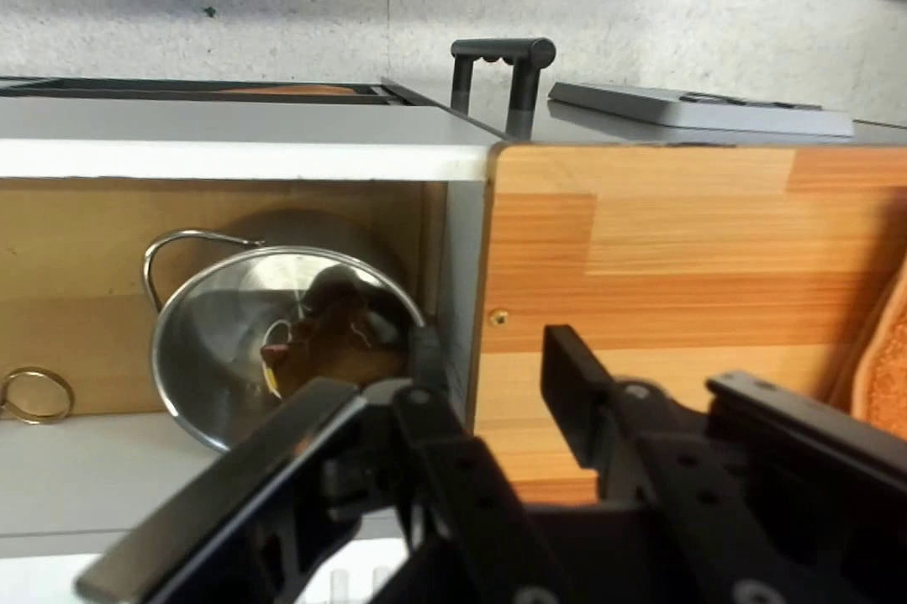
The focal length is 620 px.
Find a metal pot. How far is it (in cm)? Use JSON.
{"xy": [226, 308], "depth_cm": 29.2}
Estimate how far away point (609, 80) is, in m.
0.815
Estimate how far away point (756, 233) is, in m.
0.223
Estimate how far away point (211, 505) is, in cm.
9.2
